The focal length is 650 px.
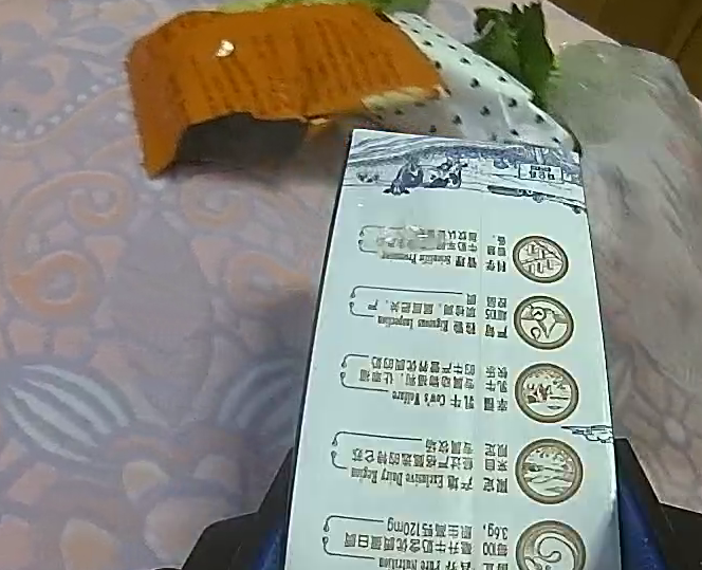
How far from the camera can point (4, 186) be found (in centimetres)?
18.7

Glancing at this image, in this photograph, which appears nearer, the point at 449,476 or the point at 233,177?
the point at 449,476

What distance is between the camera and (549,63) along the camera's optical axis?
251mm

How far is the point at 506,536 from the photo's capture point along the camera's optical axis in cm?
9.4

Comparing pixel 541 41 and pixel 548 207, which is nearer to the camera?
pixel 548 207

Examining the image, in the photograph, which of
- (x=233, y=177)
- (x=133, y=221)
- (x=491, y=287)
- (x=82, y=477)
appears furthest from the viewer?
(x=233, y=177)

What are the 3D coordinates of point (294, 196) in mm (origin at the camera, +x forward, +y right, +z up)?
(214, -19, 29)

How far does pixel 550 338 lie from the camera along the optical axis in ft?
0.37

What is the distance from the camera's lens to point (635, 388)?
17.1cm

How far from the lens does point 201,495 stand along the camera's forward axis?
0.475 ft

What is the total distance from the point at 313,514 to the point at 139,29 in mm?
233

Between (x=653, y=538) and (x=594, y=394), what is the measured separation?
0.098ft

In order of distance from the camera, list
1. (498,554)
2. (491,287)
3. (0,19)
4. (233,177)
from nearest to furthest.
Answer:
(498,554) < (491,287) < (233,177) < (0,19)

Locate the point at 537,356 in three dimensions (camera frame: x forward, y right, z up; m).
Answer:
(0.110, 0.032, -0.013)

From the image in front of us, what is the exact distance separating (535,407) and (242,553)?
5.3 centimetres

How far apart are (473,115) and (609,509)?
0.16m

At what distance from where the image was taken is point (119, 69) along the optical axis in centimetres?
23.6

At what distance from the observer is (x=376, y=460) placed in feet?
0.33

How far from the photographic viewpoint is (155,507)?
140mm

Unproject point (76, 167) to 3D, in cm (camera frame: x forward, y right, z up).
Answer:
(20.0, -9.2, 3.8)

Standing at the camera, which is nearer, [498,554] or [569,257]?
[498,554]

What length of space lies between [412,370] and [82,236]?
121 mm

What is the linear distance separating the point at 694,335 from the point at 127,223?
171 mm
